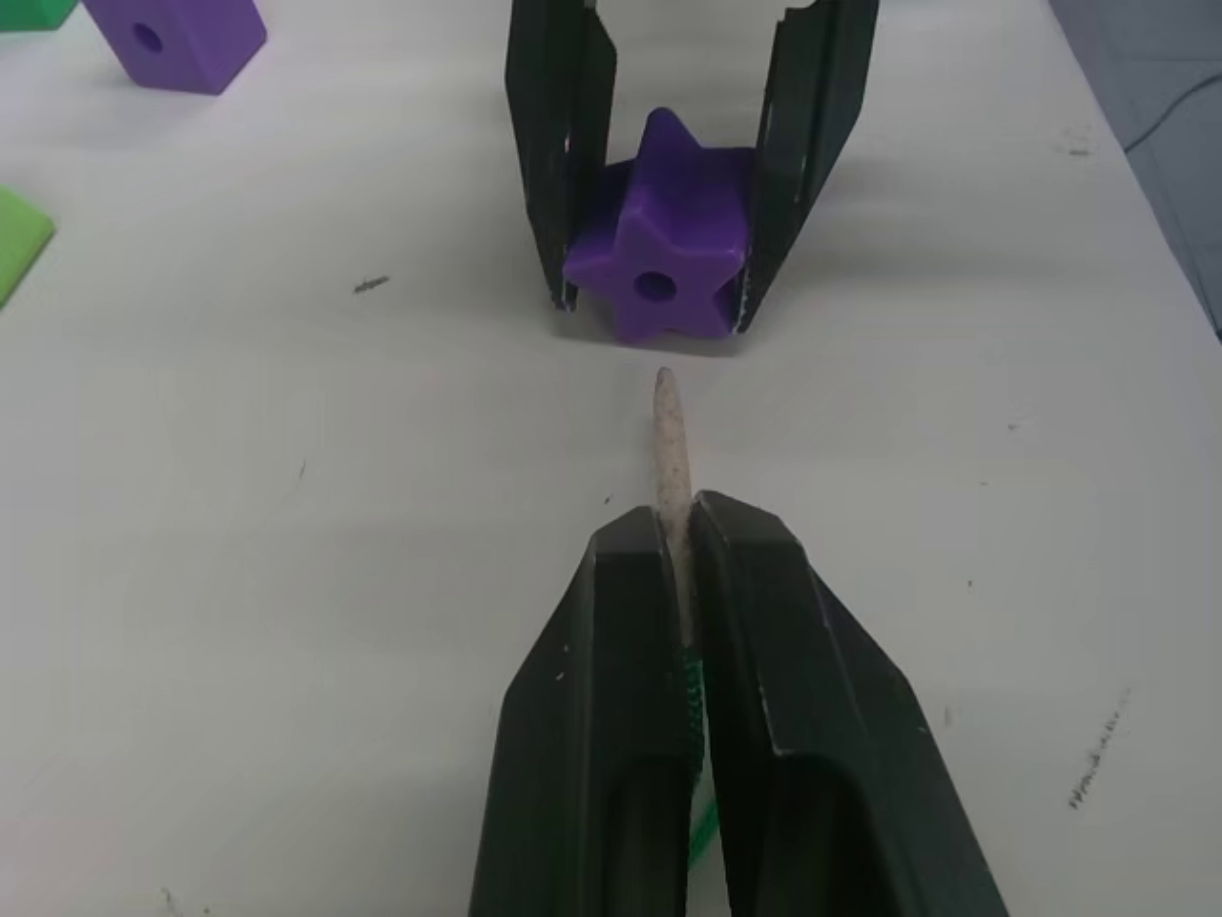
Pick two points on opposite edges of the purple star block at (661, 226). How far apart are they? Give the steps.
Physical size ≈ 3.9 cm
Edge pixels: (641, 339), (680, 122)
Size in the image = √((680 − 641)² + (339 − 122)²) = 220 px
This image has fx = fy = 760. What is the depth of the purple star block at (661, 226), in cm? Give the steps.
Depth = focal length × physical size ÷ size in the image = 760 × 3.9 ÷ 220 = 13.5 cm
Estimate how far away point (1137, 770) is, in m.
0.103
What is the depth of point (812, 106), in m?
0.120
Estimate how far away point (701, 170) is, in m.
0.133
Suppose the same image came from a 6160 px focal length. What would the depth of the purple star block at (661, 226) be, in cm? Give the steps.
Depth = focal length × physical size ÷ size in the image = 6160 × 3.9 ÷ 220 = 109.2 cm
